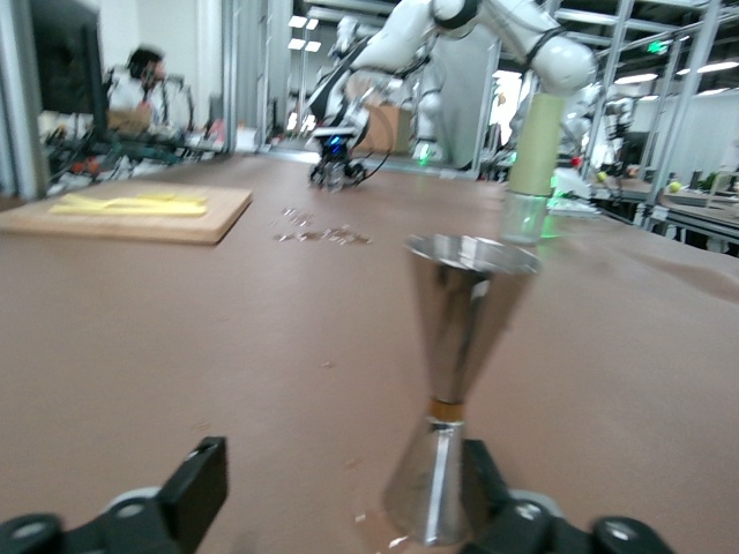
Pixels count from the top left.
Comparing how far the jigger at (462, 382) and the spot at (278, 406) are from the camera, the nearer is the jigger at (462, 382).
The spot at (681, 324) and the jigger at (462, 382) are 15.2 inches apart.
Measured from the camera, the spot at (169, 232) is 20.9 inches away.
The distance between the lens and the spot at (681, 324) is 17.9 inches.
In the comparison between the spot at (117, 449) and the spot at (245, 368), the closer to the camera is the spot at (117, 449).
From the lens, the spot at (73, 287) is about 14.7 inches away.
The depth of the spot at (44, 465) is 7.5 inches.
